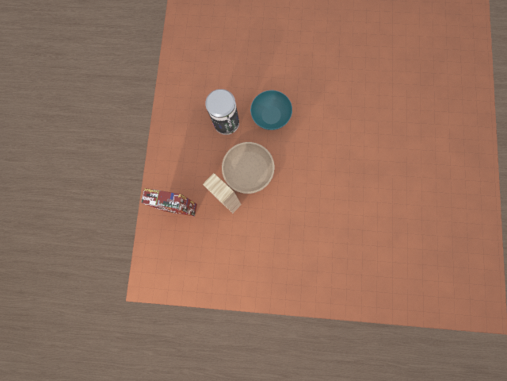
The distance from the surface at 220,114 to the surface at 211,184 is 7.1 in.
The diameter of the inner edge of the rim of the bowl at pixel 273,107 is 3.9 in.
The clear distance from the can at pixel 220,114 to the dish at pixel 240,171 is 1.6 in.
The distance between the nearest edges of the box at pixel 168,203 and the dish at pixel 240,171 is 3.5 in.
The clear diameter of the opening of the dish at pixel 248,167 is 4.7 in.
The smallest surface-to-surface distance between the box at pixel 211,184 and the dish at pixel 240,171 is 0.5 in.
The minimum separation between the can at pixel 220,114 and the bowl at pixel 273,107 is 1.2 in.
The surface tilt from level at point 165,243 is 0°.
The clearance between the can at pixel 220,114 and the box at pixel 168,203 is 7.4 in.
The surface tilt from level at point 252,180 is 0°.
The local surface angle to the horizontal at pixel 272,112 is 0°.
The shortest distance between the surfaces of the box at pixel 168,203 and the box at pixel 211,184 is 2.0 in.
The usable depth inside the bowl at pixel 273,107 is 1.3 in.
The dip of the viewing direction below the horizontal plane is 80°.
